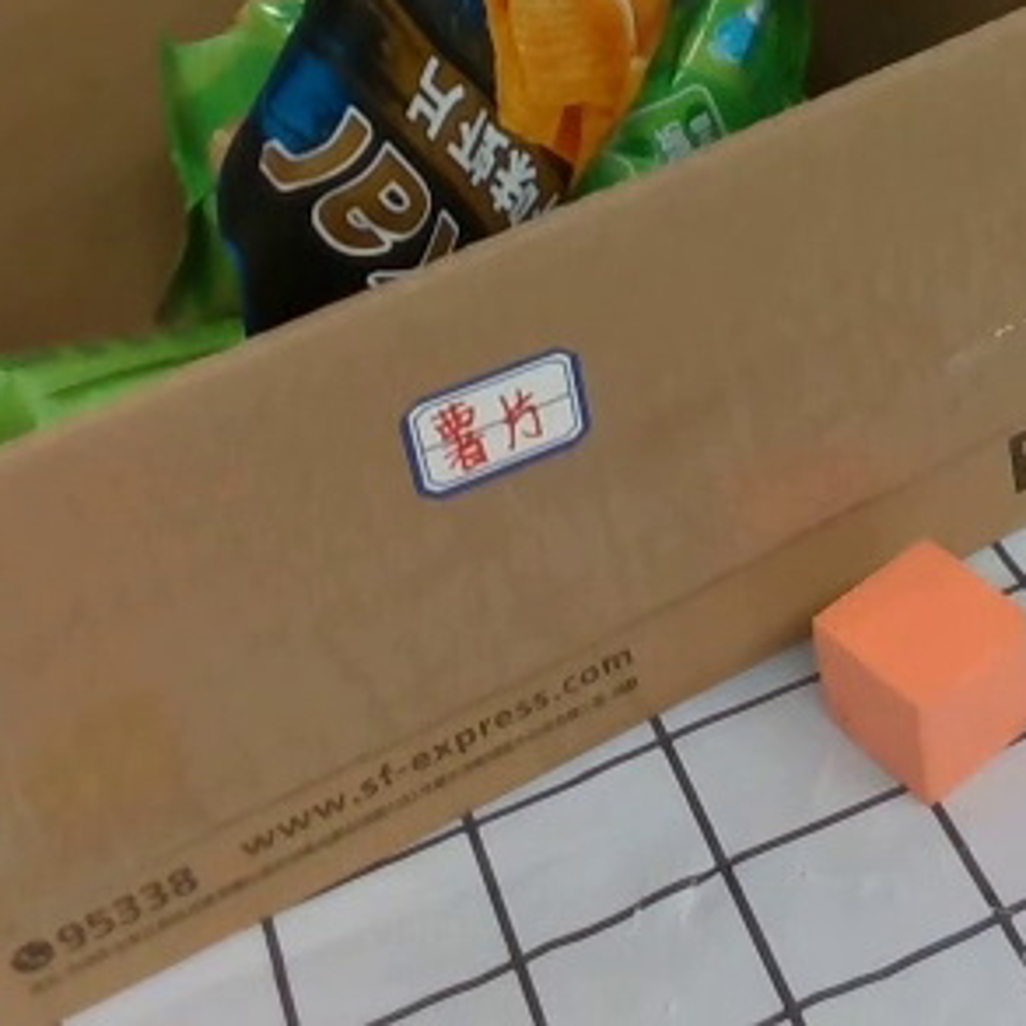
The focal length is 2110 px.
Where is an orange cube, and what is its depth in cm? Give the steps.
Position in the image: (922, 649)
Edge pixels: (864, 583), (999, 748)
Span in the image = √((999 − 864)² + (748 − 583)²) = 213 px
True span ≈ 4.8 cm
Distance from the camera = focal length × true span ÷ span in the image = 2110 × 4.8 ÷ 213 = 47.5 cm
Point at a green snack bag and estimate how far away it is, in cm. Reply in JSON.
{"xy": [726, 64], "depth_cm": 53.6}
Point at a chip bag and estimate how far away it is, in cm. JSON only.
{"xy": [484, 12], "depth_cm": 45.8}
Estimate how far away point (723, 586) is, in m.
0.49
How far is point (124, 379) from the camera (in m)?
0.48
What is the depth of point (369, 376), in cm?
41.6
